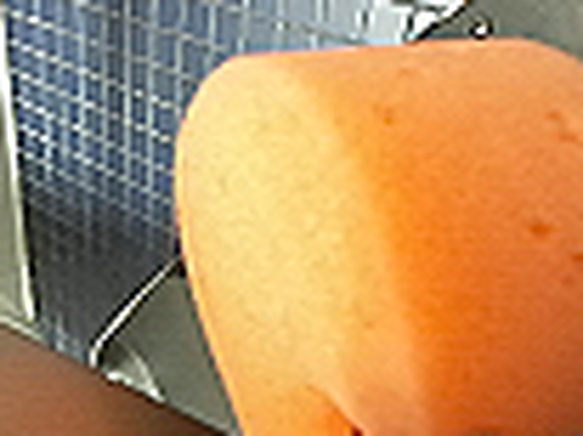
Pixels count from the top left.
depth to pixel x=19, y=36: 0.88 meters
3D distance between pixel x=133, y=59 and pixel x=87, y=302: 0.56 meters
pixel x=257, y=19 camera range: 0.60 meters
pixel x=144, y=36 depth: 0.71 meters
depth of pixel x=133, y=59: 0.74 meters
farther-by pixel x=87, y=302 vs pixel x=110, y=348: 0.57 meters
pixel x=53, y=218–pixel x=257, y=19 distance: 0.66 meters
